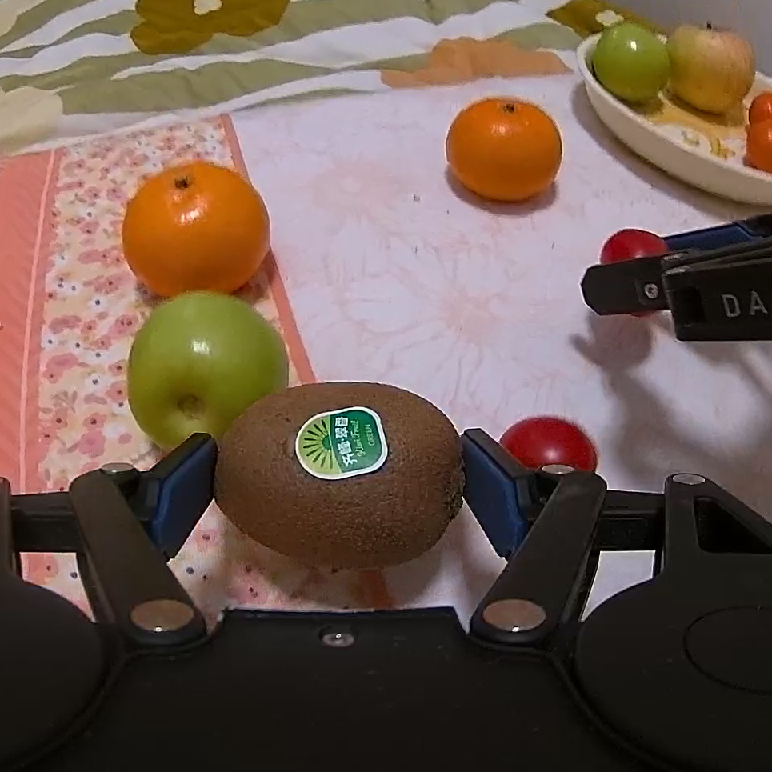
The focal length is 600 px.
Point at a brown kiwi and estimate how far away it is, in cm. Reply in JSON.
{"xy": [368, 520], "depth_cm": 12.7}
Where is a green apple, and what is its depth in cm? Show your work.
Pixel: (203, 358)
Edges: (133, 414), (261, 316)
Span in pixels = √((261 − 133)² + (414 − 316)²) = 161 px
Actual span ≈ 5.1 cm
Distance from the camera = focal length × actual span ÷ span in pixels = 600 × 5.1 ÷ 161 = 19.0 cm
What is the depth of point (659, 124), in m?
0.345
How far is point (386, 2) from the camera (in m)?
0.836
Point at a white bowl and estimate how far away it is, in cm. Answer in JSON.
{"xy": [723, 177], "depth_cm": 27.2}
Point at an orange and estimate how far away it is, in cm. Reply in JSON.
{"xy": [194, 227], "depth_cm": 22.2}
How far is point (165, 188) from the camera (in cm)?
22.4
